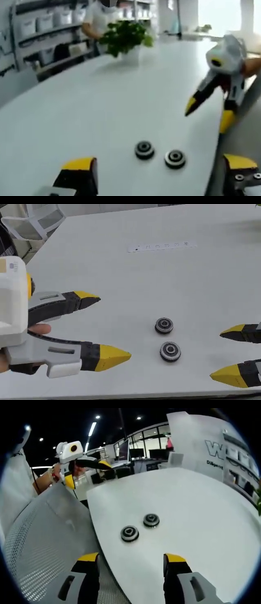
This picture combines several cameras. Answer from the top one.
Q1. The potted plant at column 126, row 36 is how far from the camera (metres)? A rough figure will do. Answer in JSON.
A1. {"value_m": 0.8}

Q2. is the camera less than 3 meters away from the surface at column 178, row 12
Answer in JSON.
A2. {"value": true}

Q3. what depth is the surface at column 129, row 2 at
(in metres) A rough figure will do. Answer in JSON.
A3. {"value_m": 3.2}

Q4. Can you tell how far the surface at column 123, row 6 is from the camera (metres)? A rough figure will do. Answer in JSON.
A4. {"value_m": 3.1}

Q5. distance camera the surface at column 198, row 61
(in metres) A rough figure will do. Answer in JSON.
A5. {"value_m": 0.8}

